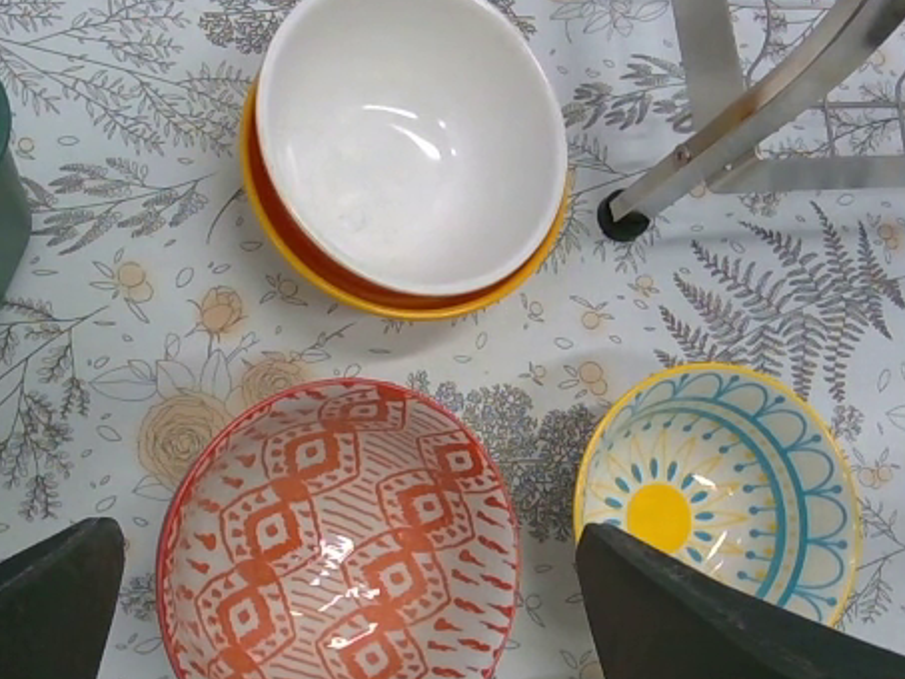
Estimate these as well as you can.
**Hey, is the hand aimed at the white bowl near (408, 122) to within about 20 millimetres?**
No

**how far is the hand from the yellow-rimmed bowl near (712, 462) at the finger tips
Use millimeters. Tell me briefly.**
About 246 millimetres straight-line.

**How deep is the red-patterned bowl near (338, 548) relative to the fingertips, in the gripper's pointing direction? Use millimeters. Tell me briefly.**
69 millimetres ahead.

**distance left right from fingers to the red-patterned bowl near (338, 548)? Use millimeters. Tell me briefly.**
5 millimetres to the left, roughly.

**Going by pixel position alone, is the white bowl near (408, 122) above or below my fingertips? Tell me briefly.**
In the 2D image, the white bowl near (408, 122) is above the fingertips.

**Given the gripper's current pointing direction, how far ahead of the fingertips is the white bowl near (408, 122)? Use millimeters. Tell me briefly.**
Estimated 219 millimetres.

